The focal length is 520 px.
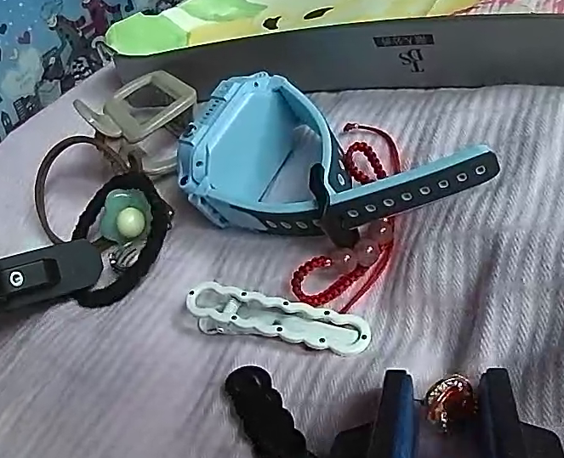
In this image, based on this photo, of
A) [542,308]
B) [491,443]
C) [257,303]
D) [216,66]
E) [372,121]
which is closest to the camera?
[491,443]

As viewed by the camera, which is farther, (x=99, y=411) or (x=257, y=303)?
(x=257, y=303)

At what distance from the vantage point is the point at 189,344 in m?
0.158

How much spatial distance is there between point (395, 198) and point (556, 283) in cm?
5.4

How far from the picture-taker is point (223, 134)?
18.1 centimetres

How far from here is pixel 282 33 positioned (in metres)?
0.206

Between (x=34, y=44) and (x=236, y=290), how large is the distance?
2.992 ft

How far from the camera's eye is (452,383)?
0.105m

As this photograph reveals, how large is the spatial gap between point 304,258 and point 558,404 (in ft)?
0.299

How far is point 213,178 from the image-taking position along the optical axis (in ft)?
0.592

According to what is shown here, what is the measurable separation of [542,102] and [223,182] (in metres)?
0.113

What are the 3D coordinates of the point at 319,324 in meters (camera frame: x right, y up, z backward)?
(0.010, -0.027, -0.146)

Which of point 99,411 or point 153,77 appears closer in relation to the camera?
point 99,411

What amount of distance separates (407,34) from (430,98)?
0.027 metres

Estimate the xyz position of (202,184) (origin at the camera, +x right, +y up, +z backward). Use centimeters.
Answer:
(-2.8, 1.5, -18.0)

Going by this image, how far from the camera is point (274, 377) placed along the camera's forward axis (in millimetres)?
140

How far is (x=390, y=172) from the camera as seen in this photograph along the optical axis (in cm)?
16.9

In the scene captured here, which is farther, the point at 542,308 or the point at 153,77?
the point at 153,77

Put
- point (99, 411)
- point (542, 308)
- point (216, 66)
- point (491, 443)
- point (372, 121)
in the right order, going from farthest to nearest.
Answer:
point (216, 66), point (372, 121), point (99, 411), point (542, 308), point (491, 443)

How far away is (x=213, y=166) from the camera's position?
0.592ft

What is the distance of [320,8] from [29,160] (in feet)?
0.648

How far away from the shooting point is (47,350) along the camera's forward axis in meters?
0.159

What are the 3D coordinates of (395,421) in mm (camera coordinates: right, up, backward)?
(20, -36, -90)
